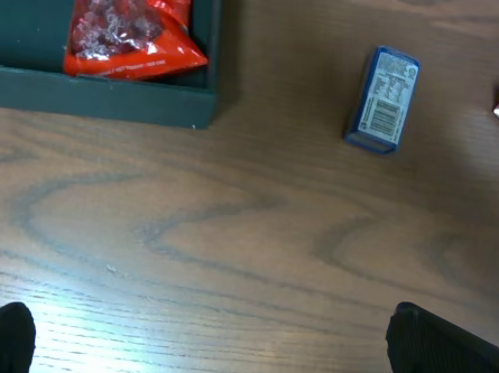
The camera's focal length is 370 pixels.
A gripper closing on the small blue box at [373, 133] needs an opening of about 40 mm.
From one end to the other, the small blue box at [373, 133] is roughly 80 mm.
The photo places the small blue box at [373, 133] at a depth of 279 mm.
